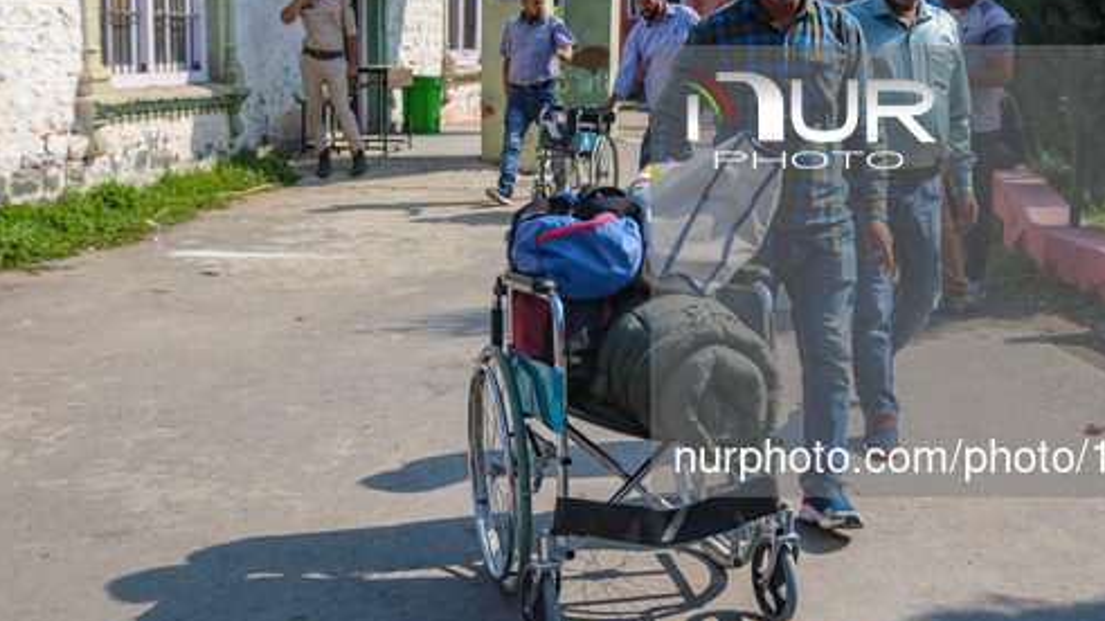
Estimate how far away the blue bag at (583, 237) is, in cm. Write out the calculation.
Endpoints: (506, 245), (643, 245)
Physical size ~ 36.8 cm
Apparent size = 643 - 506 = 137 px
Focal length ~ 1390 px
Depth = focal length * physical size / apparent size = 1390 * 36.8 / 137 = 373.4 cm
